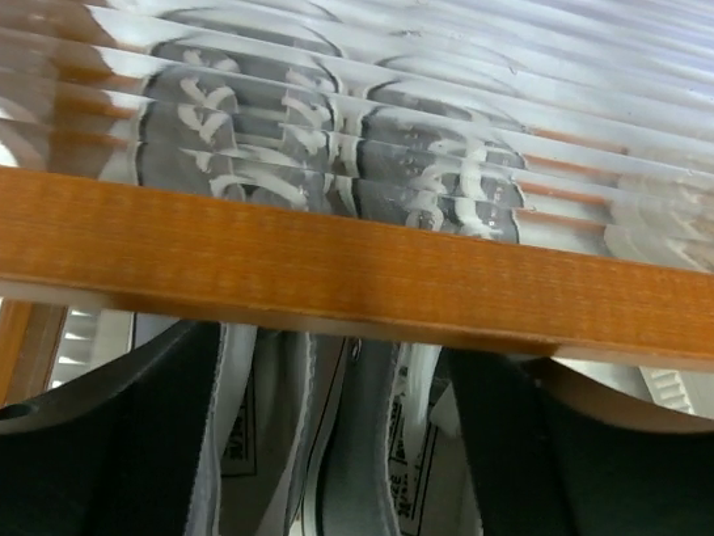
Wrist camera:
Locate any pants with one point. Not in frame
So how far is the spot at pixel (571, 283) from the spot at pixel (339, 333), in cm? 4.6 cm
